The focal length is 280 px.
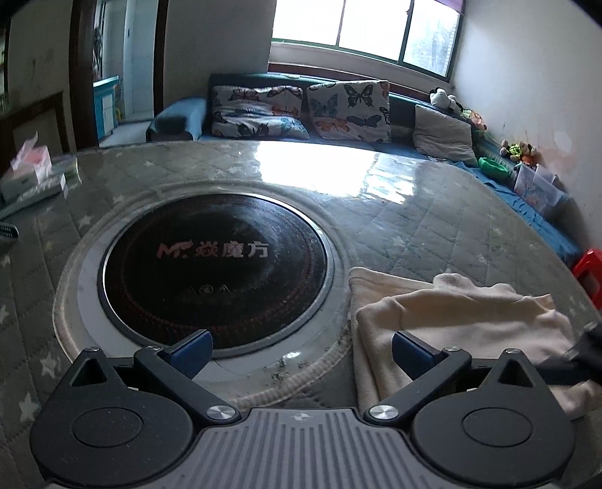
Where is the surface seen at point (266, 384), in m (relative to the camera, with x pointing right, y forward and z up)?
(-0.024, 0.177, -0.081)

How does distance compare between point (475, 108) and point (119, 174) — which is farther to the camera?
point (475, 108)

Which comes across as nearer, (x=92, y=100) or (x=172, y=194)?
(x=172, y=194)

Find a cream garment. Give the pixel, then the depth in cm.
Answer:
[451, 320], 21.4 cm

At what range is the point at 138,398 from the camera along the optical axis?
59 millimetres

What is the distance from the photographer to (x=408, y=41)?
2.145 m

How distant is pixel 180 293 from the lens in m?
0.227

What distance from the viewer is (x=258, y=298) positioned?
0.237 metres

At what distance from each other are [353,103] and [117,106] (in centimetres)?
336.7

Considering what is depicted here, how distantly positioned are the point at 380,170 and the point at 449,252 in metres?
0.241

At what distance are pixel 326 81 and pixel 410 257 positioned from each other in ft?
6.458

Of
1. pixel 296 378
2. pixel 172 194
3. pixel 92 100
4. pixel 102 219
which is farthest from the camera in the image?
pixel 92 100

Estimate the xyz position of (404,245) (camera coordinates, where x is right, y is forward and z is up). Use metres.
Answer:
(0.120, 0.317, 0.022)

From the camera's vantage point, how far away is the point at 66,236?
0.824 ft

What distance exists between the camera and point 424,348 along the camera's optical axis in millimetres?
112

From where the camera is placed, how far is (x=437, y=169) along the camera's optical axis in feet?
1.907

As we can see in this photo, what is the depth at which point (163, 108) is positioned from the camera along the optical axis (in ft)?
5.566

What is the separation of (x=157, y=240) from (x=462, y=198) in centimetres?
52.3
